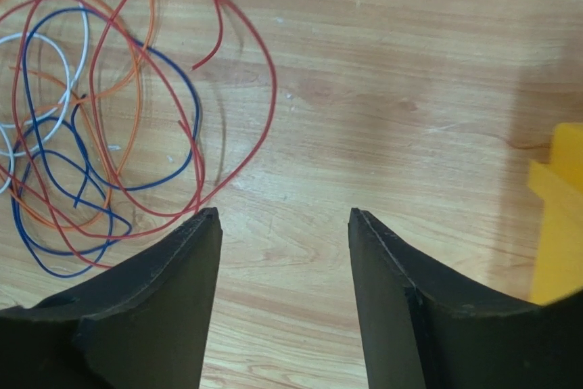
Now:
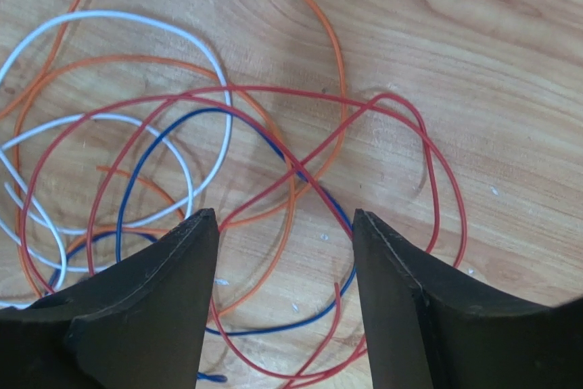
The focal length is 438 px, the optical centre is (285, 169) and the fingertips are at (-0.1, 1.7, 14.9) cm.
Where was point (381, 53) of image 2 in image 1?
out of view
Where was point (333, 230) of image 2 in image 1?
[176, 84]
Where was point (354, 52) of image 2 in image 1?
out of view
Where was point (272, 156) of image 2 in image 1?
[119, 36]
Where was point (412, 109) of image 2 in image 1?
out of view
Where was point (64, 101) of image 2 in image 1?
out of view
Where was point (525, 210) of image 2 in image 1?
[310, 30]
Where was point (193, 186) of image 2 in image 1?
[72, 72]
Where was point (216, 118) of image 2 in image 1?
[78, 18]
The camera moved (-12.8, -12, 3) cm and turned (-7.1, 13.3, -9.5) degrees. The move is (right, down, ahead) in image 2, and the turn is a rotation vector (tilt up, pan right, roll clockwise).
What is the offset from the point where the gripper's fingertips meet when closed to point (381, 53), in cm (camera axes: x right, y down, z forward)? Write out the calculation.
In image 1: out of view, so can't triangulate
Depth ≈ 16.5 cm
Right of the camera = (x - centre x) * depth / focal length = (381 - 285) * 16.5 / 438 = 3.6 cm
Down from the camera = (y - centre y) * depth / focal length = (53 - 169) * 16.5 / 438 = -4.4 cm
From the fingertips = (right, down, depth) - fingertips = (3.6, -4.4, 16.5) - (-0.1, 1.7, 14.9) = (3.7, -6.1, 1.6) cm
Between the fingers? no
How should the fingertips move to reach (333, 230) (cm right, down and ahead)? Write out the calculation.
In image 1: (176, 84)
Lens distortion: small
Corrected for the turn = (176, 84) rotated by (7.1, -13.3, 9.5) degrees = (76, -13)
Parallax in x = 76 - 333 = -257 px
Pixels from centre = 76 - 285 = -209 px
Depth = (focal length * move right - pixels from centre * move ahead) / parallax = (438 * (-12.8) - (-209) * 3) / (-257) = (-5606.4 - (-627)) / (-257) = -4979.4 / (-257) = 19.4 cm
Right of the camera = (x - centre x) * depth / focal length = (333 - 285) * 19.4 / 438 = 2.1 cm
Down from the camera = (y - centre y) * depth / focal length = (230 - 169) * 19.4 / 438 = 2.7 cm
From the fingertips = (right, down, depth) - fingertips = (2.1, 2.7, 19.4) - (-0.1, 1.7, 14.9) = (2.2, 1.0, 4.5) cm
Between the fingers? no
